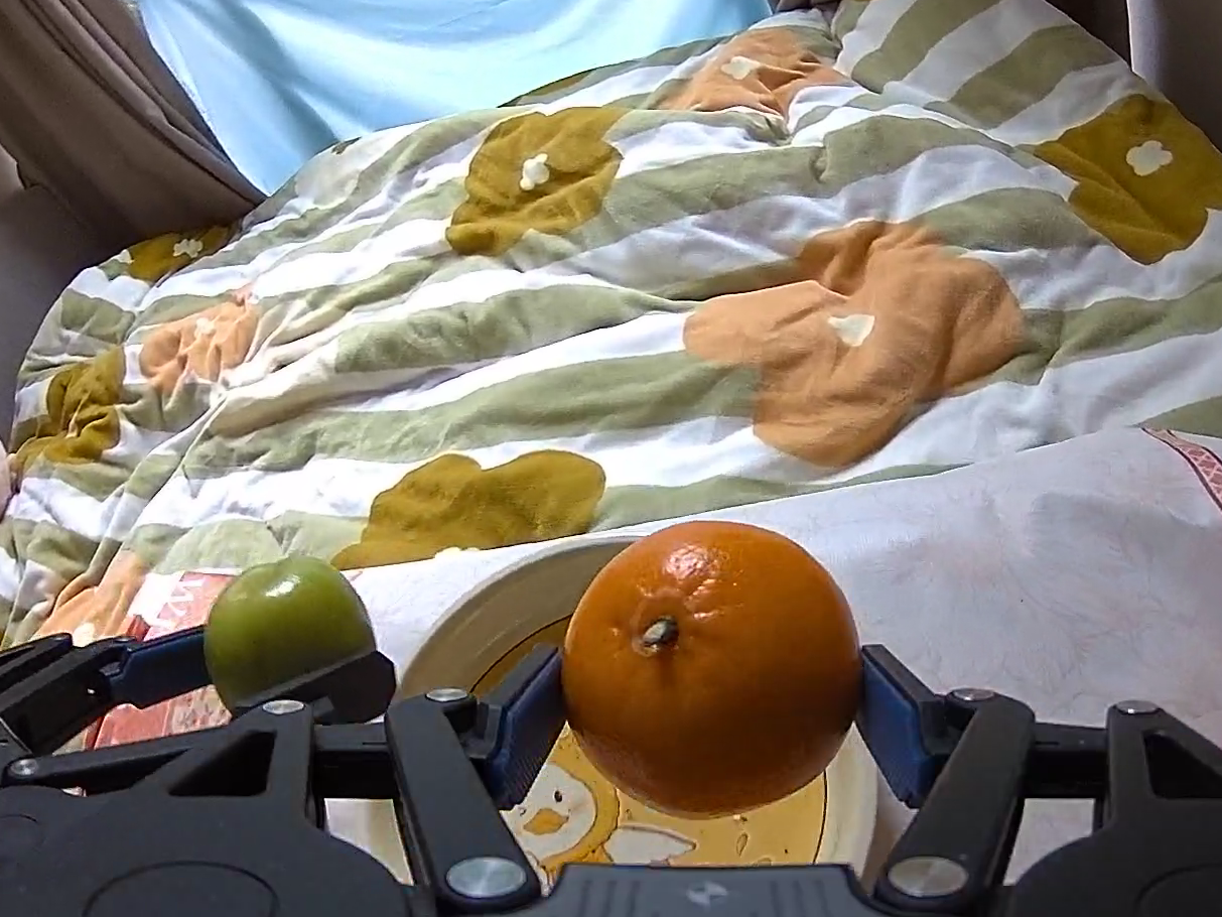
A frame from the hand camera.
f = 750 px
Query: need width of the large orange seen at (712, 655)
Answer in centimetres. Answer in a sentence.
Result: The estimated width of the large orange seen at (712, 655) is 5 centimetres.
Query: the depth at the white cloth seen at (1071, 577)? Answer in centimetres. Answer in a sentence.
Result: The white cloth seen at (1071, 577) is at a depth of 27 centimetres.
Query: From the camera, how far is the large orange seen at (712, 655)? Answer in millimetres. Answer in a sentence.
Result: The large orange seen at (712, 655) has a depth from the camera of 117 millimetres.
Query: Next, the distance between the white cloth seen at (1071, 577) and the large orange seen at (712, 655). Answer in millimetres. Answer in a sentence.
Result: Measured point to point, the white cloth seen at (1071, 577) and the large orange seen at (712, 655) are 211 millimetres apart.
